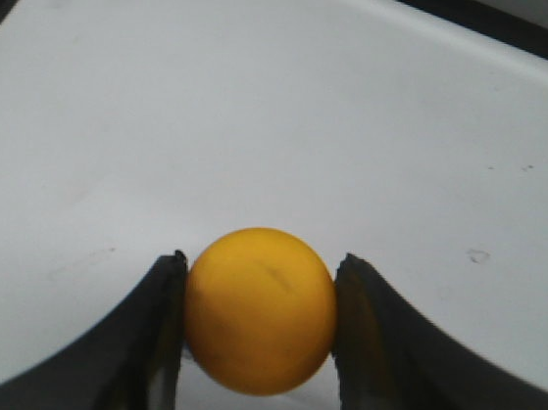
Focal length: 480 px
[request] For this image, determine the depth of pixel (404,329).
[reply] roughly 89 mm
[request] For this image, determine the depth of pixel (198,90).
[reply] roughly 212 mm
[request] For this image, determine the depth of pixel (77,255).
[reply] roughly 182 mm
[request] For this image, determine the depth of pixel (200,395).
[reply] roughly 175 mm
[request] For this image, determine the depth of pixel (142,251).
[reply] roughly 187 mm
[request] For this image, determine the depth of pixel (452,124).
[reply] roughly 228 mm
